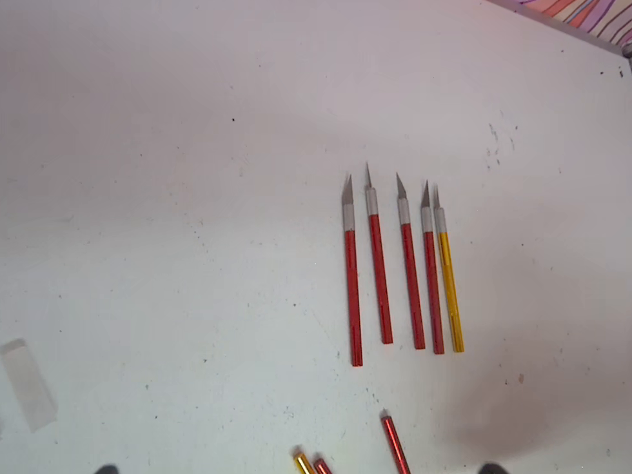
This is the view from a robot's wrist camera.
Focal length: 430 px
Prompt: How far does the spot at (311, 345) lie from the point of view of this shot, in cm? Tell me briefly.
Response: The spot at (311, 345) has a depth from the camera of 30.0 centimeters.

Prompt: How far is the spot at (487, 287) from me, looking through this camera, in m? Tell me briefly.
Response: From where the picture was taken, the spot at (487, 287) is about 0.395 meters away.

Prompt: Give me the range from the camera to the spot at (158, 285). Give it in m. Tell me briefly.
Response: The camera sees the spot at (158, 285) at a depth of 0.261 meters.

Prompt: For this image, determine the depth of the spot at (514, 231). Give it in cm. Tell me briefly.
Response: Measured from the camera, the spot at (514, 231) is 43.0 centimeters away.

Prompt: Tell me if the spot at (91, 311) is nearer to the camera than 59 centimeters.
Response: yes

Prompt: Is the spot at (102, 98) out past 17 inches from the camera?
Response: no

